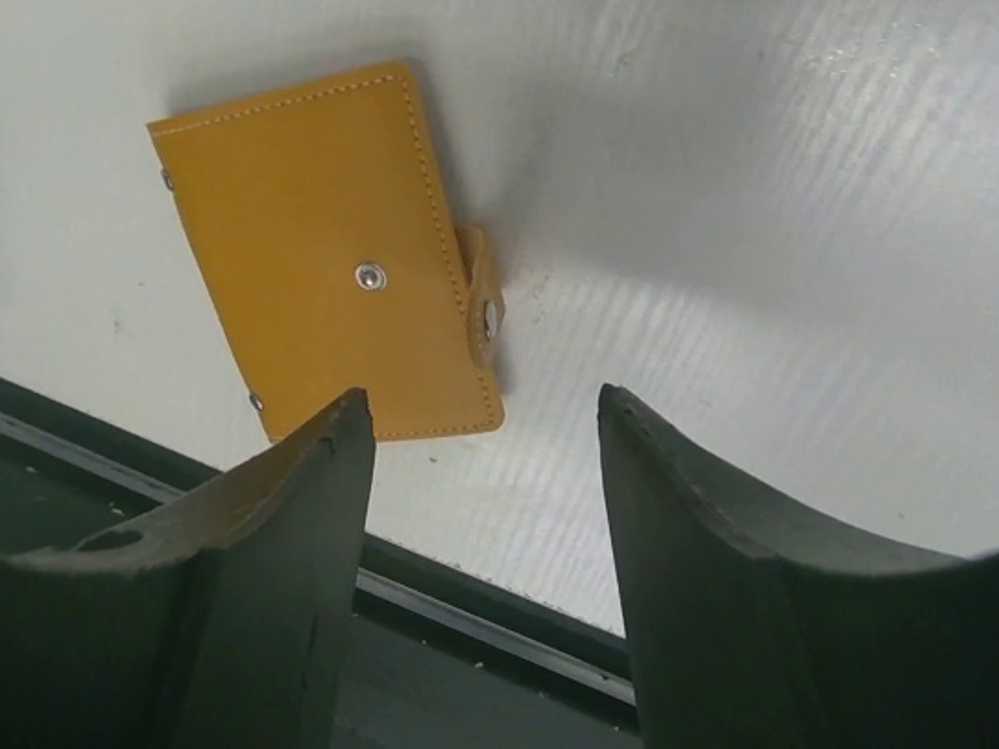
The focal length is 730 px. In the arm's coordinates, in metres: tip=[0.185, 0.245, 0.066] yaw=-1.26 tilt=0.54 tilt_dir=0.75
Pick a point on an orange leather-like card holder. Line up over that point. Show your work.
Orange leather-like card holder: at (346, 283)
Going straight down, the gripper lands at: (545, 287)
Offset right in the picture ≈ -0.054 m
Offset up in the picture ≈ 0.003 m
Picture right, in the arm's axes = (cos(yaw), sin(yaw)) = (cos(-1.26), sin(-1.26)) = (0.306, -0.952)
Picture up, in the arm's axes = (-sin(yaw), cos(yaw)) = (0.952, 0.306)
Move = offset right · picture right + offset up · picture up = -0.054 · (0.306, -0.952) + 0.003 · (0.952, 0.306) = (-0.014, 0.052) m
New position = tip + move = (0.185, 0.245) + (-0.014, 0.052) = (0.171, 0.297) m
Distance to move = √((-0.014)² + 0.052²) = 0.054 m
Lined up before the move (within 0.02 m)? 0.054 ≥ 0.02, so no
